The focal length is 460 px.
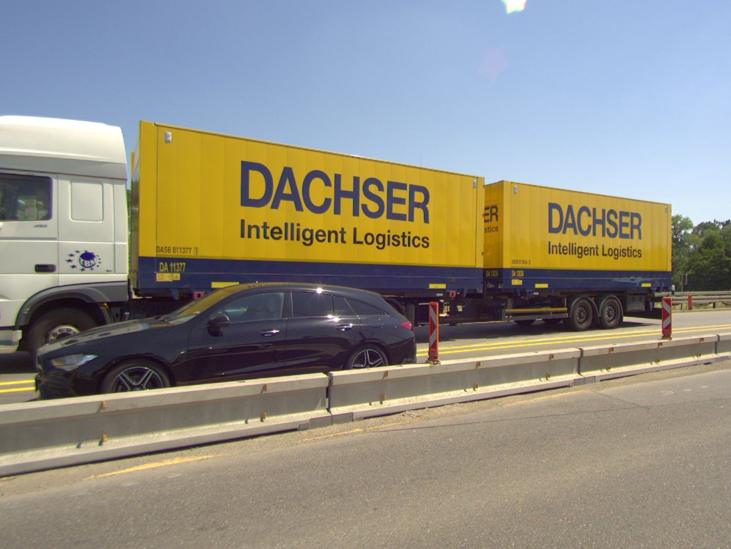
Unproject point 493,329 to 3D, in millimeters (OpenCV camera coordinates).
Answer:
(3714, 1519, 13370)

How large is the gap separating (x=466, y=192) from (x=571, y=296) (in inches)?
185

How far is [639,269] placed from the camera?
15043mm

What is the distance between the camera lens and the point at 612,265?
556 inches

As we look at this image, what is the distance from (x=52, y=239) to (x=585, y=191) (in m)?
13.2

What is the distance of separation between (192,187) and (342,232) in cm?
303

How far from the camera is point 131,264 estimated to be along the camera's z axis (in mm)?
7837

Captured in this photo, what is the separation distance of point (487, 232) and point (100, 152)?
28.1ft

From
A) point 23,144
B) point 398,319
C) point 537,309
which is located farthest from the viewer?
point 537,309

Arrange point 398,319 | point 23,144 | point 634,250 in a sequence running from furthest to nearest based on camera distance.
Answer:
point 634,250
point 23,144
point 398,319

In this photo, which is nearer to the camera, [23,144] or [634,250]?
[23,144]

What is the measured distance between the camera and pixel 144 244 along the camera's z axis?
791 centimetres

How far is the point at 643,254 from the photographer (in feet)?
50.3

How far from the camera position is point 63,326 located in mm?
7716

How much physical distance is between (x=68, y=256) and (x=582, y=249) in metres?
12.7

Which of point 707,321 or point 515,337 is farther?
point 707,321

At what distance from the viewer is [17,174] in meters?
7.12

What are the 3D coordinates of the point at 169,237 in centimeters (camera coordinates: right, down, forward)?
(-338, -61, 809)

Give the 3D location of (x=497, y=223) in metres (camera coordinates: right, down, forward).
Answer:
(3.61, -1.33, 12.71)

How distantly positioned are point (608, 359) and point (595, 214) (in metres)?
8.04

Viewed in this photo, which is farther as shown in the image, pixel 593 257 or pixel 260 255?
pixel 593 257

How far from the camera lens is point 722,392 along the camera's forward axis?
6.11 meters

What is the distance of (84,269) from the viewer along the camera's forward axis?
7491mm
